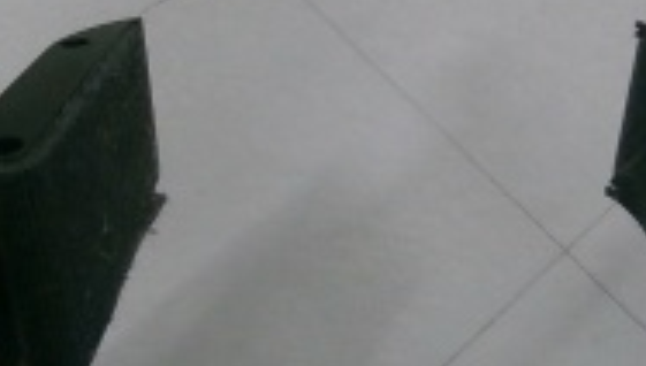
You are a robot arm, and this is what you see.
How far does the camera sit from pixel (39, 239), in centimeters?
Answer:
Its depth is about 7.6 centimeters.
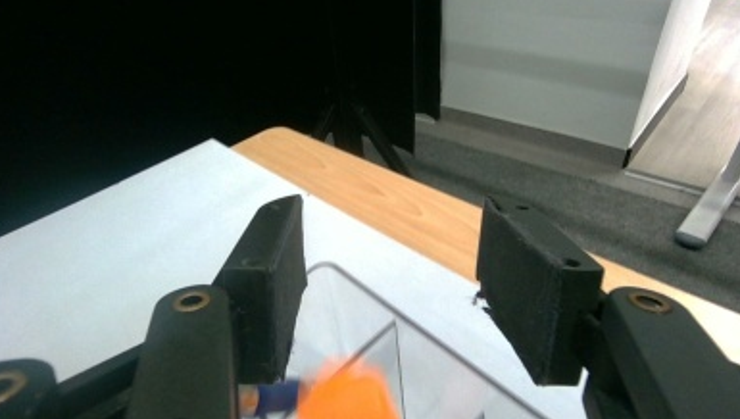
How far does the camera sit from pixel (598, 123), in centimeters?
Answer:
Its depth is about 143.5 centimeters.
